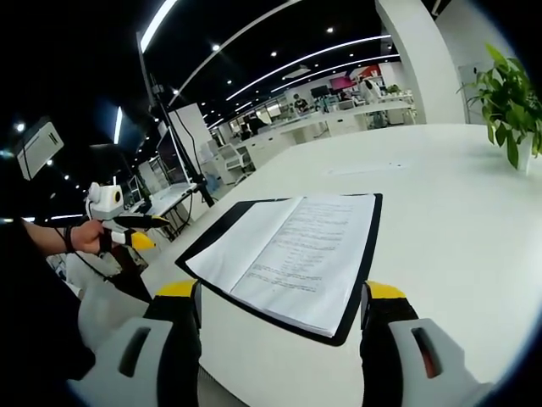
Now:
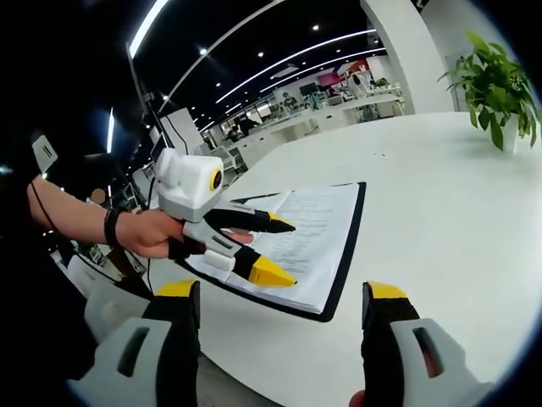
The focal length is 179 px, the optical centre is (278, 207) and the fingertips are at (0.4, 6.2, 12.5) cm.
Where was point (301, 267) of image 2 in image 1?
[313, 285]
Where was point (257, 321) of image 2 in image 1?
[264, 339]
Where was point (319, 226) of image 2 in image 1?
[333, 240]
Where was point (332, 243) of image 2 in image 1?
[347, 260]
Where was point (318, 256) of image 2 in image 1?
[331, 273]
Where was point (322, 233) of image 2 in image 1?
[336, 248]
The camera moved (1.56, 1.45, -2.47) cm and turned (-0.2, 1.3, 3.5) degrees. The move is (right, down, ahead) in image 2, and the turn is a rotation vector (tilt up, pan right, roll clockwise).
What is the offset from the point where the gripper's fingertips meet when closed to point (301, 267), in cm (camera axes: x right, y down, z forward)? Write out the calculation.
Match in image 1: (313, 285)
Lens distortion: too large to triangulate
Depth by eye ≈ 25.4 cm
Right of the camera ≈ 3.4 cm
Down from the camera ≈ 8.9 cm
Offset = (right, down, depth) − fingertips = (3.4, 8.9, 25.4) − (0.4, 6.2, 12.5) = (3.0, 2.7, 12.9) cm
Between the fingers? no
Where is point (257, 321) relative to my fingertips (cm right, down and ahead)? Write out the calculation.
Match in image 1: (264, 339)
Lens distortion: too large to triangulate
Depth by eye ≈ 21.2 cm
Right of the camera ≈ -2.8 cm
Down from the camera ≈ 16.0 cm
Offset = (right, down, depth) − fingertips = (-2.8, 16.0, 21.2) − (0.4, 6.2, 12.5) = (-3.2, 9.8, 8.7) cm
Between the fingers? no
